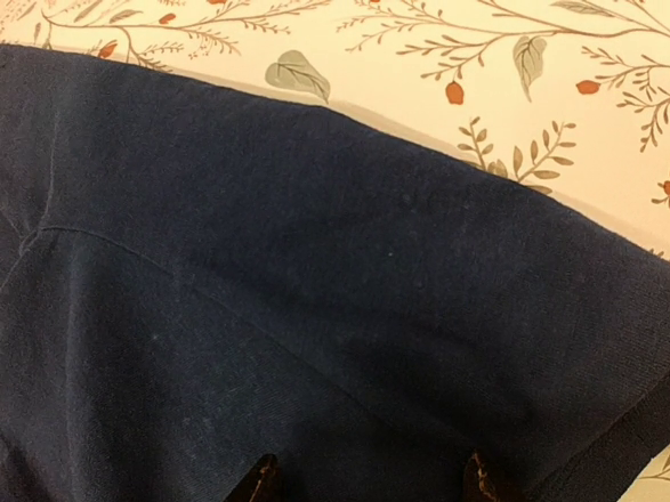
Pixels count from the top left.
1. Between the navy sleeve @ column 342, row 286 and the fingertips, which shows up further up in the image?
The navy sleeve @ column 342, row 286.
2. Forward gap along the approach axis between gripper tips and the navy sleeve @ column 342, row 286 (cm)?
About 3.0cm.
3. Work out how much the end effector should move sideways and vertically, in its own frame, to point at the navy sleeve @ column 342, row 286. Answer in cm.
Left 0.8cm / up 3.9cm.
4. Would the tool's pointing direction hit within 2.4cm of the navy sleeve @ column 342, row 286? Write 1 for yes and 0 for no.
0
